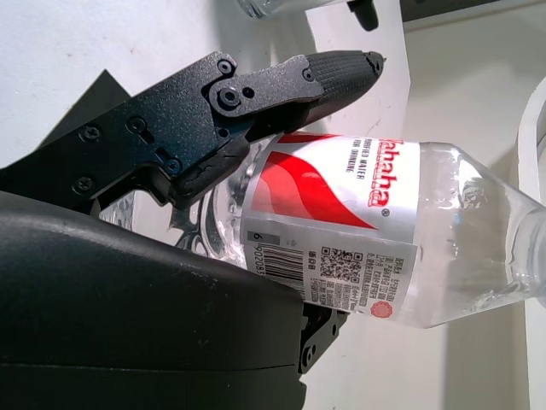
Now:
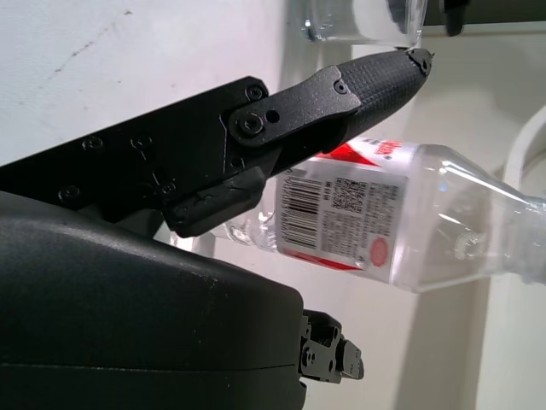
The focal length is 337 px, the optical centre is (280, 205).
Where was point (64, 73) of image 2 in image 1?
out of view
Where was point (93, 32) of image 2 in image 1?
out of view
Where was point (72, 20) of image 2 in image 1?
out of view
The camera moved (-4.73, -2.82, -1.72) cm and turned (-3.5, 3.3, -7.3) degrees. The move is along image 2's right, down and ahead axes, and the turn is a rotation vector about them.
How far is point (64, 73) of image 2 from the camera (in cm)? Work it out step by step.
Match in image 1: out of view, so can't triangulate
Depth by eye ~ 10.7 cm
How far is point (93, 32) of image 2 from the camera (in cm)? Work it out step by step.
Match in image 1: out of view, so can't triangulate
Depth by eye ~ 11.2 cm
